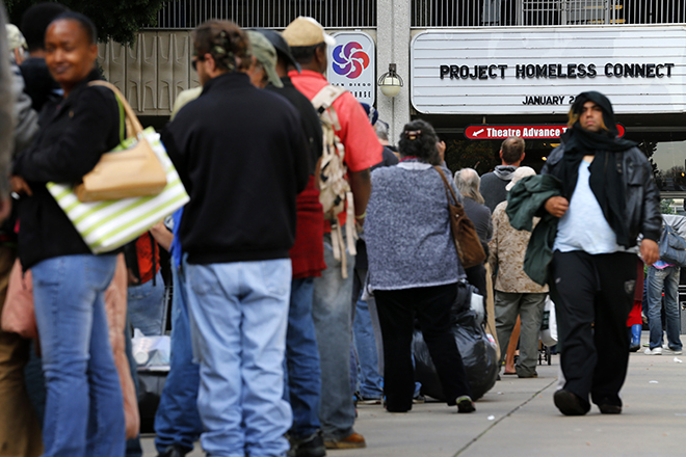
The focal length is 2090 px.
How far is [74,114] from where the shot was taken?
285 inches

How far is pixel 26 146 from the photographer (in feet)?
24.5

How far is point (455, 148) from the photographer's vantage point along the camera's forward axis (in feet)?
137

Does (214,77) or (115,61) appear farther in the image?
(115,61)

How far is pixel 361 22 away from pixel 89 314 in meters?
32.6

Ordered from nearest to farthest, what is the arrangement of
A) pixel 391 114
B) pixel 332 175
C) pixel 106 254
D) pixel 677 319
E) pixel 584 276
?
pixel 106 254
pixel 332 175
pixel 584 276
pixel 677 319
pixel 391 114

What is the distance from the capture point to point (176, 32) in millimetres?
39406

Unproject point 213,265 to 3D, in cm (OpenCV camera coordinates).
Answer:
(-49, 14, 789)

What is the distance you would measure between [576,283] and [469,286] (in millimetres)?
2567

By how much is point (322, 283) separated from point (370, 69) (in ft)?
94.7

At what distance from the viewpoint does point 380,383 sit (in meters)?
15.7

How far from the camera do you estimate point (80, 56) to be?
7.52 meters

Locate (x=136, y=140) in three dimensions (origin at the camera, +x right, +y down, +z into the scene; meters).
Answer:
(-0.75, -0.32, 7.65)

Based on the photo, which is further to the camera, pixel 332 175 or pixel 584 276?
pixel 584 276

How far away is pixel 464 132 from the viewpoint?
4162cm

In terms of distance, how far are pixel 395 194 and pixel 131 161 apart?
6120mm

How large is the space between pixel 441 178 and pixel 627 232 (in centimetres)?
142

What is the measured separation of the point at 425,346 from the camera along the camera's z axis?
14.7m

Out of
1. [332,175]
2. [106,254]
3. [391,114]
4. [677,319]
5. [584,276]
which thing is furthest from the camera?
[391,114]

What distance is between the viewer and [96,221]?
23.7 ft

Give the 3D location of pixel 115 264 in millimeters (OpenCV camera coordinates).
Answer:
(-823, 130, 7578)

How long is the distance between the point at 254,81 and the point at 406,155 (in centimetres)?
445
